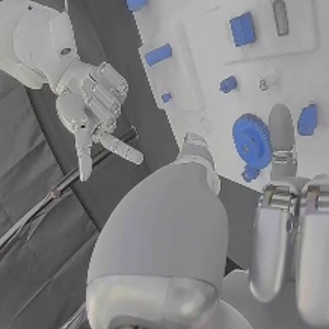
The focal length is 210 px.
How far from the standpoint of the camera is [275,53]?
148 millimetres

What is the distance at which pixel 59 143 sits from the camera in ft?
3.269

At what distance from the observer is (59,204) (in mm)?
1082

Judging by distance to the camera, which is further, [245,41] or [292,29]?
[245,41]

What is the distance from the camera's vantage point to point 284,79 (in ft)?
0.524

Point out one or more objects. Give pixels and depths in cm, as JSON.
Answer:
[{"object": "gear", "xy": [252, 148], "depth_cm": 22.4}]

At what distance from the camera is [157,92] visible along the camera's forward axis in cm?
38.5

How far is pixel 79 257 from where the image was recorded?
3.754 ft

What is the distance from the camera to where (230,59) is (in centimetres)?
19.9

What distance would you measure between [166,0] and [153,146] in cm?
41.5

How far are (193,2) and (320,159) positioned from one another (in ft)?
0.670

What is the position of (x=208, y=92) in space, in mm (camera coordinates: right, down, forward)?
(59, -81, 275)

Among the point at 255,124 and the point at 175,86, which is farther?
the point at 175,86

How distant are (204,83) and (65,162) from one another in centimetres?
94.8

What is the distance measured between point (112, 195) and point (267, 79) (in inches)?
45.16

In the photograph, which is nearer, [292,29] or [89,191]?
[292,29]

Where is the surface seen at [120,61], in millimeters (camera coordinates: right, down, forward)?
(-137, -230, 572)

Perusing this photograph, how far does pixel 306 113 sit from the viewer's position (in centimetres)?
14.0
